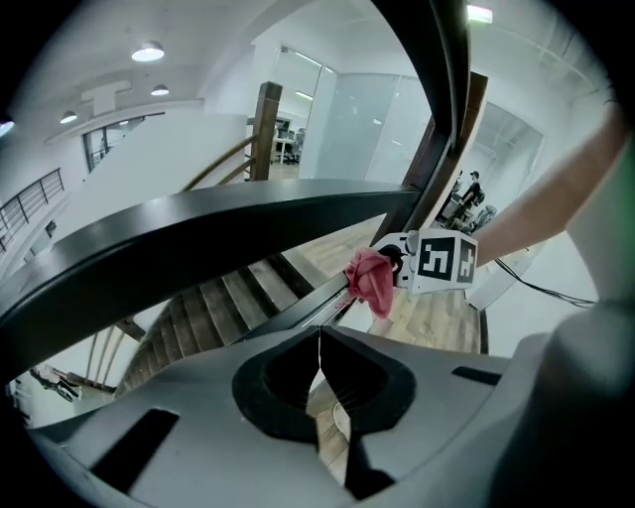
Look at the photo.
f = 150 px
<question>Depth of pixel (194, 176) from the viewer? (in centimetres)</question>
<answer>About 98.8 cm.</answer>
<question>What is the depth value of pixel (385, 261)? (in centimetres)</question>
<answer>About 26.0 cm.</answer>
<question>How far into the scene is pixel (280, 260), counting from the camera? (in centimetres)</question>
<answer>About 133.3 cm.</answer>
